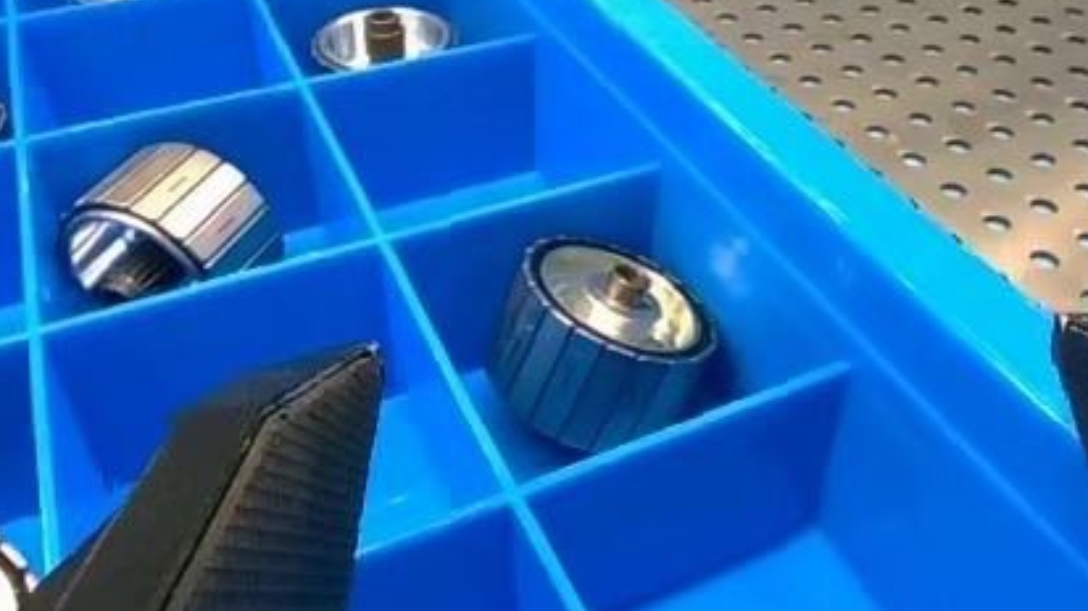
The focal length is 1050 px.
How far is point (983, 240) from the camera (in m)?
0.29
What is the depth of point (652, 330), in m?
0.18
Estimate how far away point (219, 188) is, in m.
0.20
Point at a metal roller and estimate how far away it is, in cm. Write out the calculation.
Pixel: (604, 346)
Edge pixels: (507, 308), (692, 392)
Span in pixels = sqrt((692 - 507)^2 + (392 - 308)^2) = 203 px
True span ≈ 3.6 cm
Depth = focal length * true span / span in pixels = 1050 * 3.6 / 203 = 18.6 cm
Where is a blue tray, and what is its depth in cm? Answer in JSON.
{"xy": [825, 609], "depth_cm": 17.0}
